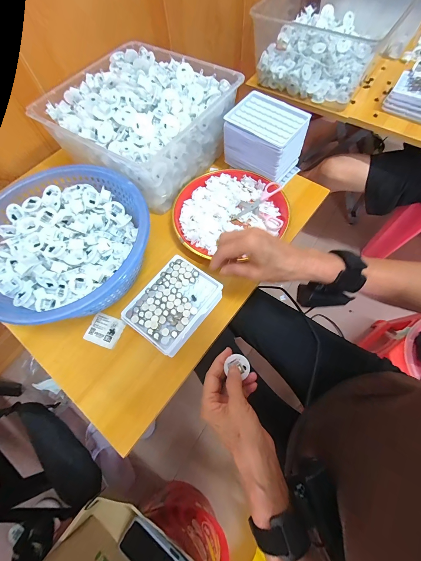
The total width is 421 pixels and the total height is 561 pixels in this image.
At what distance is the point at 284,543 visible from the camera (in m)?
0.224

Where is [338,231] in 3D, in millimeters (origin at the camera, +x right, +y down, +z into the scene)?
(568, -217, 1102)

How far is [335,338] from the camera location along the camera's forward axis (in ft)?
1.483

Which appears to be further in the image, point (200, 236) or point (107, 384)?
point (200, 236)

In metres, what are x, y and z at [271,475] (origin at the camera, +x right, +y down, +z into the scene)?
(0.061, 0.193, 0.245)

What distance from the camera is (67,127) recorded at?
1.389ft

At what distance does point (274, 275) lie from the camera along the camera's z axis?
30.7cm

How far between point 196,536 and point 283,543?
1.321 ft

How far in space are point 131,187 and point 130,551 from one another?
597mm

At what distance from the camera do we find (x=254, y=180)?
50.9 cm

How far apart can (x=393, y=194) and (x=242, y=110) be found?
0.517 meters

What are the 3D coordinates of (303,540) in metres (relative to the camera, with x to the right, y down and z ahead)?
(0.087, 0.242, 0.230)

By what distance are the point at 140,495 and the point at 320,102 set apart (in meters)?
1.131

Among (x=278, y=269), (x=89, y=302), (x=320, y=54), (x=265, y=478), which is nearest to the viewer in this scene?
(x=265, y=478)

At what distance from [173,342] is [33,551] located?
824 millimetres

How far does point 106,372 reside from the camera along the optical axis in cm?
37.6

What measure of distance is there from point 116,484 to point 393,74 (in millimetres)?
1325

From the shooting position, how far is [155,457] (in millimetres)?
761

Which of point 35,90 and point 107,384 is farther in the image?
point 35,90

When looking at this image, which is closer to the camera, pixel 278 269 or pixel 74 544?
pixel 278 269

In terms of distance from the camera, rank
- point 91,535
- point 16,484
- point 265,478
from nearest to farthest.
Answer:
1. point 265,478
2. point 91,535
3. point 16,484

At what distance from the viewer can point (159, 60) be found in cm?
50.9

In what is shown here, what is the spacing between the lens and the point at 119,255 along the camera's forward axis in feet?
1.453
